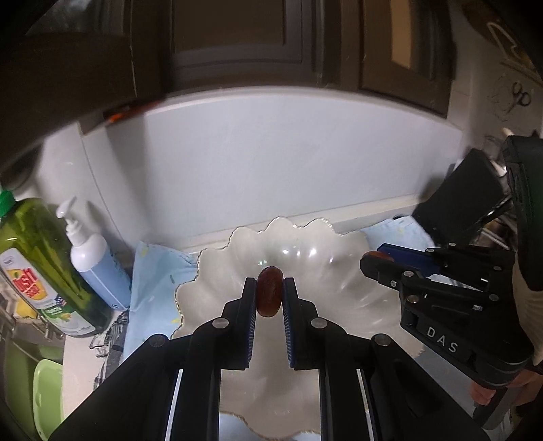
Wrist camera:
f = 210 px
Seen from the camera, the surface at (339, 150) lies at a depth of 0.278 metres.
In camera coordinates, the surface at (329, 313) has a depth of 0.256 metres.
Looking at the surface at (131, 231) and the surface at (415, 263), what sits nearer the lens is the surface at (415, 263).
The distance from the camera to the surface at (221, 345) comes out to 0.072 metres.
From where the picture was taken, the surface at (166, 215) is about 0.262 metres away.
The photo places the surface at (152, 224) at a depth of 0.262 metres.
